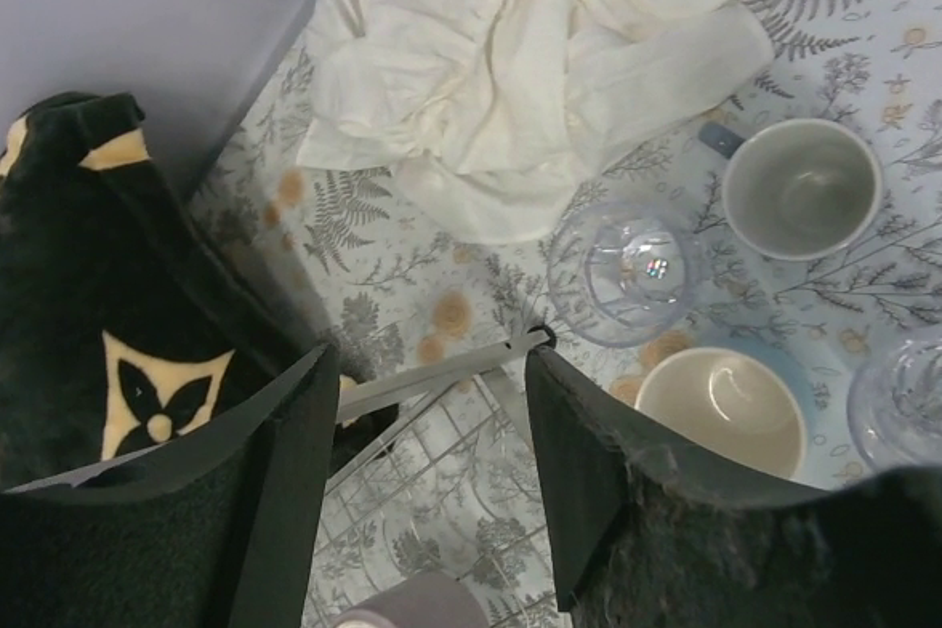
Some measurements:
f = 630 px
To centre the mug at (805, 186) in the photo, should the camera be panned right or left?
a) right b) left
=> a)
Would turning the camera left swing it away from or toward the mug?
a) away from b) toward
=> a)
